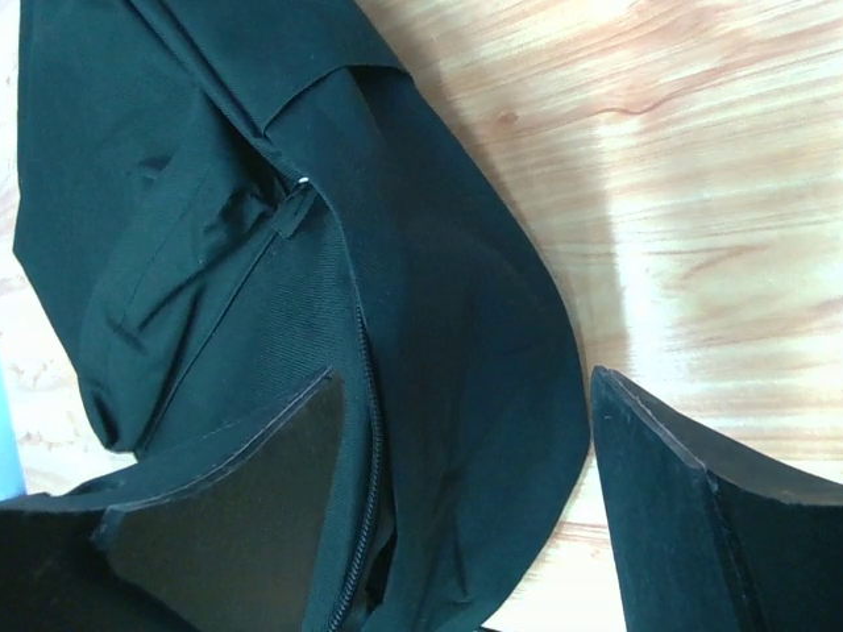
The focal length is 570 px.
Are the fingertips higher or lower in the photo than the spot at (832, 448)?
Higher
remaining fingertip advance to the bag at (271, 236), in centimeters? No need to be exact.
Approx. 10 centimeters
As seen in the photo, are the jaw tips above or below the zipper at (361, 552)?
Above
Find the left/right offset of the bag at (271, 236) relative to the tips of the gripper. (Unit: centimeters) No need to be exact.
8 centimeters to the left
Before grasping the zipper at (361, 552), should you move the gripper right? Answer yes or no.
No
